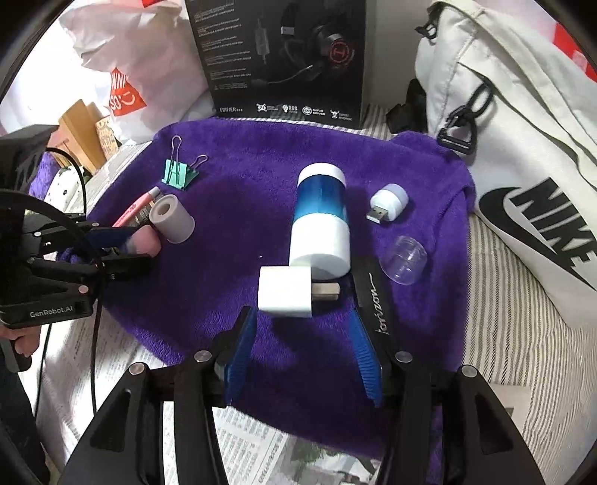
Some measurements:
What's the minimum gripper opening that fits around the white charger at (x=388, y=201)? Answer in cm. Answer: 2.3 cm
Give me the range from the camera to the white charger at (x=388, y=201). Answer in cm. Answer: 15.2 cm
The teal binder clip or the purple towel at (x=303, y=388): which one is farther away from the camera? Answer: the teal binder clip
